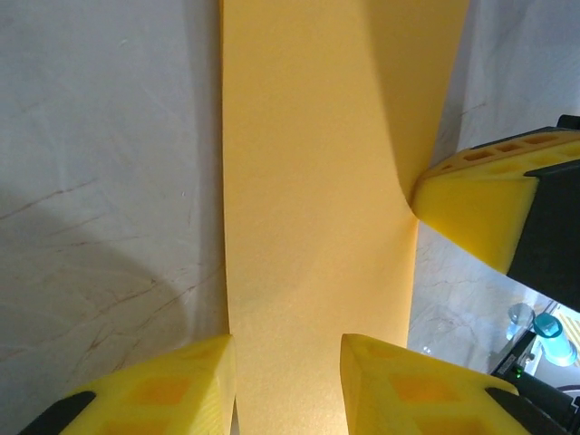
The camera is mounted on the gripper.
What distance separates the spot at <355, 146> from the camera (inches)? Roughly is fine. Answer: 4 inches
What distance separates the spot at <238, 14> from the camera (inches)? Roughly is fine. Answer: 3 inches
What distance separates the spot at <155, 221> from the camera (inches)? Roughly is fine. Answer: 3 inches
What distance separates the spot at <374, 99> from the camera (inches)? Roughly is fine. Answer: 4 inches
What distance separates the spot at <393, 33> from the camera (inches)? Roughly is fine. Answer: 4 inches
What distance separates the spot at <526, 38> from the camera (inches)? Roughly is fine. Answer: 7 inches
